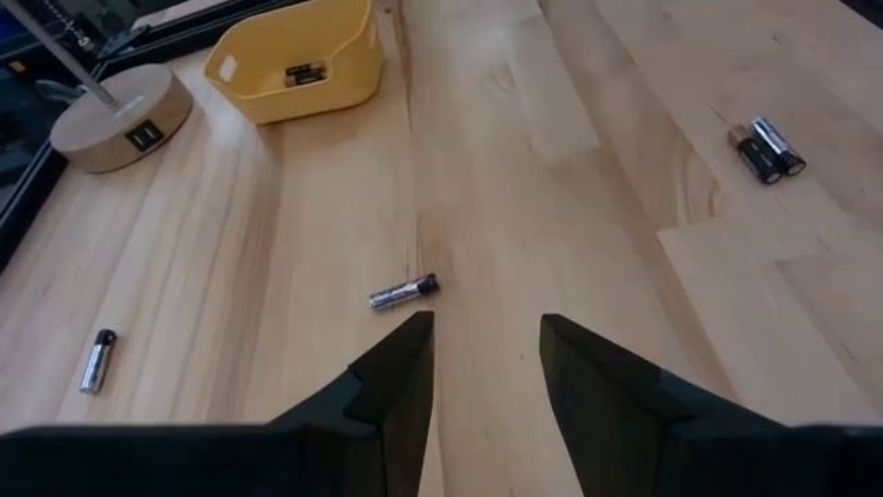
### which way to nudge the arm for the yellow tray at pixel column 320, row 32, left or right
left

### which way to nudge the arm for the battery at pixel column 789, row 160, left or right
right

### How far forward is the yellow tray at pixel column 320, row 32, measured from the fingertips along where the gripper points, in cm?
38.4 centimeters

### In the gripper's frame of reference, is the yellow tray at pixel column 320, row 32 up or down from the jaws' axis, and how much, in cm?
up 11.0 centimeters

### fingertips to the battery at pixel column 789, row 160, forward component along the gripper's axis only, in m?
0.158 meters

